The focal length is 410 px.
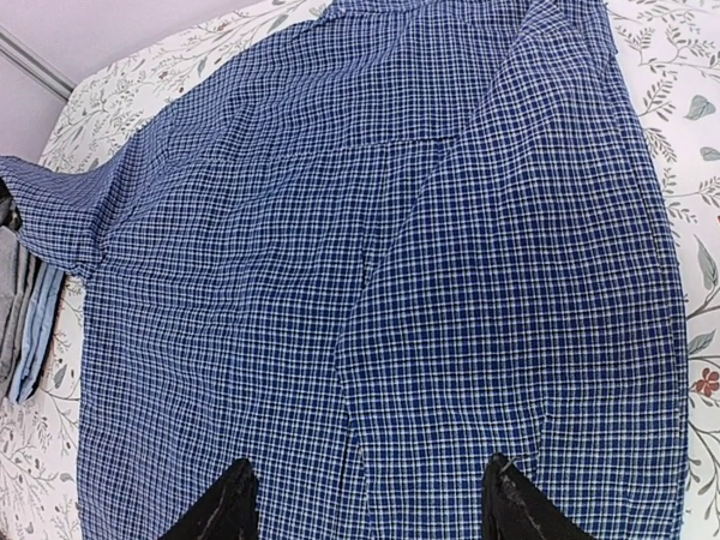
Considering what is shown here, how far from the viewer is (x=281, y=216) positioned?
10.78 inches

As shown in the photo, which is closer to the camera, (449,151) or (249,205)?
(449,151)

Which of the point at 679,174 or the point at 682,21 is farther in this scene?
the point at 682,21

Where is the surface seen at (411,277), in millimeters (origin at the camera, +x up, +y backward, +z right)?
(-4, -216, 27)

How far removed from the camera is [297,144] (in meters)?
0.292

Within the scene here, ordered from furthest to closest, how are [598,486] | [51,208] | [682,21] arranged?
[51,208] > [682,21] > [598,486]

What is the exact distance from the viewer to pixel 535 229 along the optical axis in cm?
20.3

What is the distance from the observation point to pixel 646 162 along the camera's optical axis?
193 millimetres

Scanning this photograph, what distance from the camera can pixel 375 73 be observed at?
10.91 inches

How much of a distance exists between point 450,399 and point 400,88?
209 mm

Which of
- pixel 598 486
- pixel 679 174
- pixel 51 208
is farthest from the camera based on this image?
pixel 51 208

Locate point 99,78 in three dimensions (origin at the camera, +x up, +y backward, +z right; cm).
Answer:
(30.6, -51.4, -41.9)

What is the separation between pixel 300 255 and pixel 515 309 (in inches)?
5.43

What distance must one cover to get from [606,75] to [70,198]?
45.1cm

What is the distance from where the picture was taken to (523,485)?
74 mm

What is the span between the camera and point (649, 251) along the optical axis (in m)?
0.180

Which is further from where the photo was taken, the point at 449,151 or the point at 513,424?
the point at 449,151

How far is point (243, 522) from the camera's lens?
80mm

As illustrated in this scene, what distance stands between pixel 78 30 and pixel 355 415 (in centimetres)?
66.3

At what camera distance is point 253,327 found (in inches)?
9.90

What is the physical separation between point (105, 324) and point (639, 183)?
396mm

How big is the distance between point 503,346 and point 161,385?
240 mm

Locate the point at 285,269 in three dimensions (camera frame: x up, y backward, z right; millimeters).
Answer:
(0, -262, -48)
